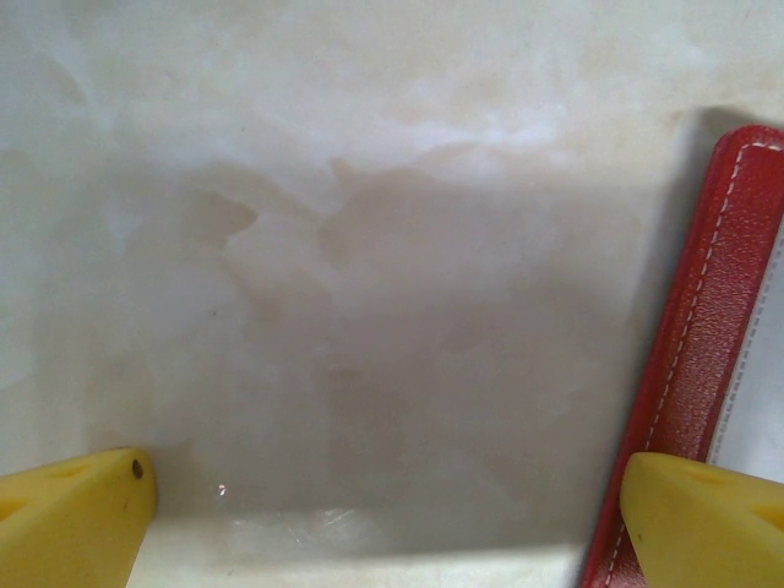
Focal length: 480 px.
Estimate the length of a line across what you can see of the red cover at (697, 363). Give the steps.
Real span ≈ 1.6 cm
Edges: (653, 350), (730, 374)
Apparent span = √((730 − 653)² + (374 − 350)²) = 81 px
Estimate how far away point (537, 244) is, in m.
0.091
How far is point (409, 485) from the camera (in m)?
0.097
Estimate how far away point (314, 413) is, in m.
0.094
